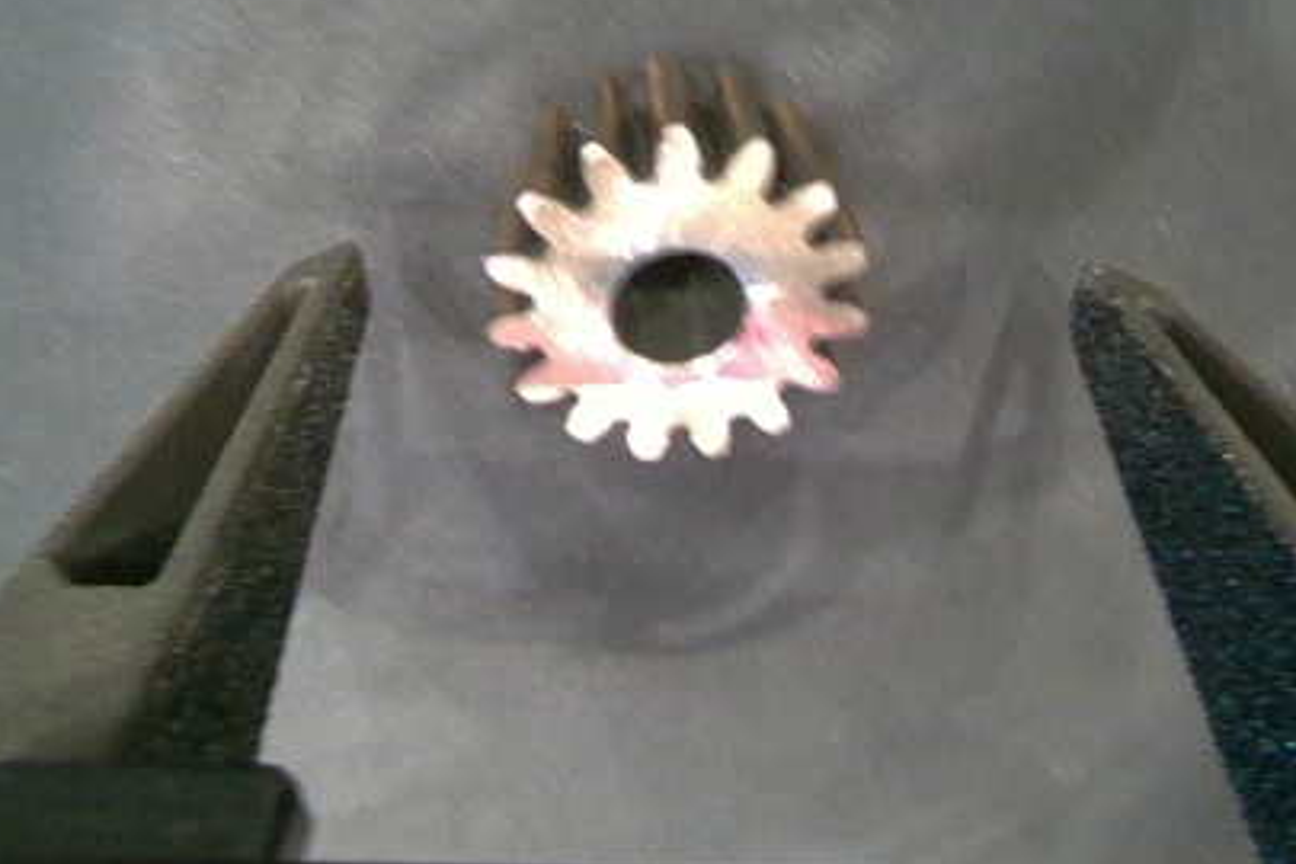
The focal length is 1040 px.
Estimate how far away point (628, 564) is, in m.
0.17
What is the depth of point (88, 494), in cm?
8.5
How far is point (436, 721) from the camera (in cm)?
18.5
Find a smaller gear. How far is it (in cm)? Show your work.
Pixel: (680, 276)
Endpoints: (567, 429), (799, 139)
Apparent size = √((799 − 567)² + (429 − 139)²) = 371 px
Actual size ≈ 4.3 cm
Depth = focal length × actual size ÷ apparent size = 1040 × 4.3 ÷ 371 = 12.1 cm
